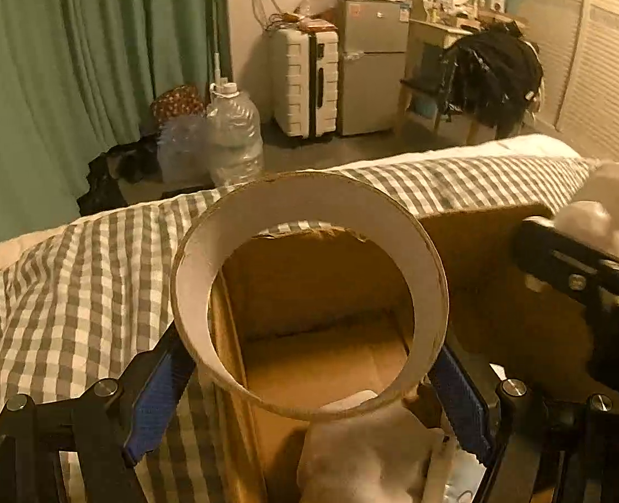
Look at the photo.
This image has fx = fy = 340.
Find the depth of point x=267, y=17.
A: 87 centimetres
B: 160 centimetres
B
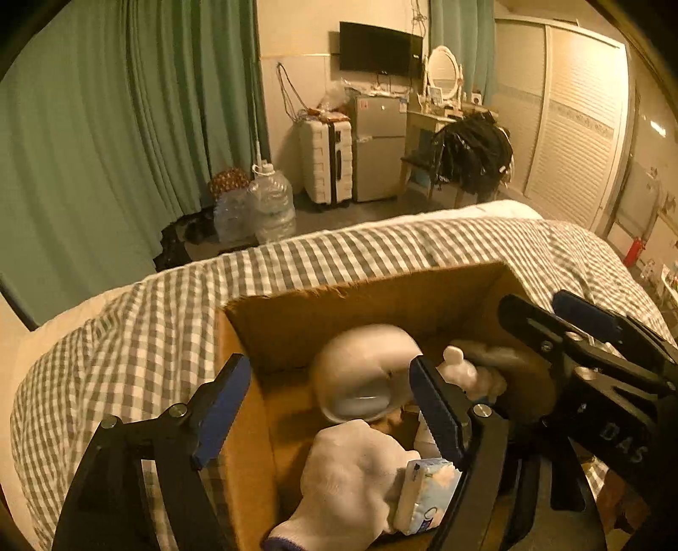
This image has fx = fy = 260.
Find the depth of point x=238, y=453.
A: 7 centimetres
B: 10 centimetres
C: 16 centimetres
B
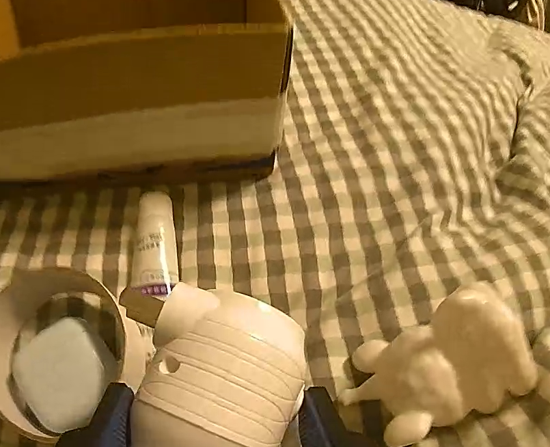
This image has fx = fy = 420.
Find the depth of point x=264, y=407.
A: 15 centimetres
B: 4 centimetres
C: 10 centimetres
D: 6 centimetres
C
